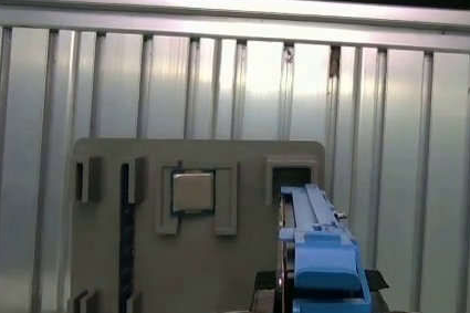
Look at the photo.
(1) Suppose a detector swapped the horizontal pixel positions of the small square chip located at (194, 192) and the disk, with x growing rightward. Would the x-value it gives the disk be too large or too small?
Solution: too small
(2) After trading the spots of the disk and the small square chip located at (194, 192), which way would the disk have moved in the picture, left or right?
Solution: left
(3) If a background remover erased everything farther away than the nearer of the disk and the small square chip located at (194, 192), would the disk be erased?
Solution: no
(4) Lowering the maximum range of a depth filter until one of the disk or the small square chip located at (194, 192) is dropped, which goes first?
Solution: the small square chip
